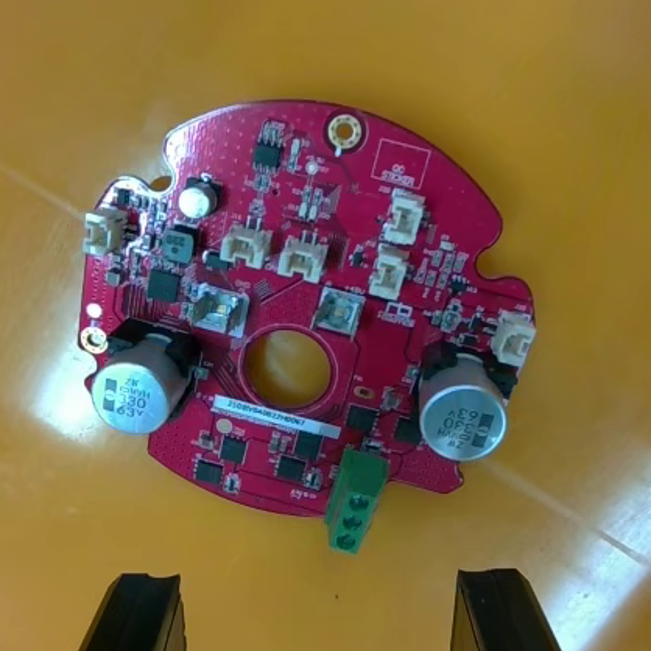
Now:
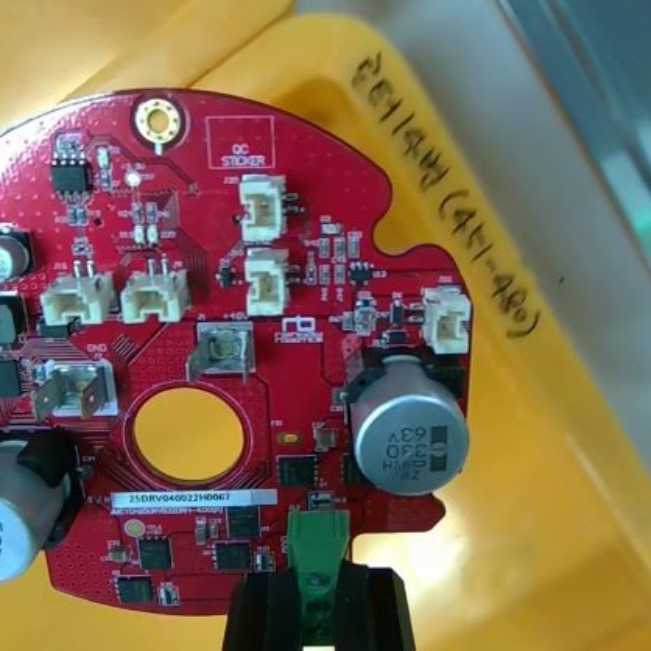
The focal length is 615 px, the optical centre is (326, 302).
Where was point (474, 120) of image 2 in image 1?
out of view
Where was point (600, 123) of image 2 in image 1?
out of view
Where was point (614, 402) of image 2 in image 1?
out of view
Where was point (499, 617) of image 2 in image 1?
out of view
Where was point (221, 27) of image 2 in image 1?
out of view
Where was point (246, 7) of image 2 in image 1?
out of view
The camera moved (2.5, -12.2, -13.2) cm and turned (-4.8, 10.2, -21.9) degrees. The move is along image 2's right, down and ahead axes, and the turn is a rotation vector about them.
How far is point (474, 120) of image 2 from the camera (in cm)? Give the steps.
Match in image 1: out of view, so can't triangulate
Depth ≈ 21.9 cm
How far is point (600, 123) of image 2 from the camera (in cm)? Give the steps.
Match in image 1: out of view, so can't triangulate
Depth ≈ 21.7 cm
